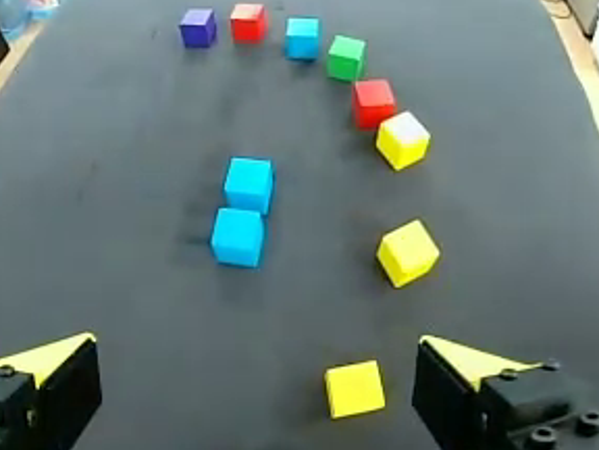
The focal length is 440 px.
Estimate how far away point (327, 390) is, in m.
0.263
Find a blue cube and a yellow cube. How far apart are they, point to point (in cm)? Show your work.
Blue cube: pixel (238, 234), depth ≈ 30.5 cm
Yellow cube: pixel (408, 255), depth ≈ 28.0 cm
Difference across the image ≈ 11.6 cm
Depth difference = 30.5 - 28.0 = 2.5 cm
Straight-line distance = √(difference across the image² + depth difference²) = √(11.6² + 2.5²) = 11.9 cm
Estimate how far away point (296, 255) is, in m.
0.321
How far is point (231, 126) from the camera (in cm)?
39.6
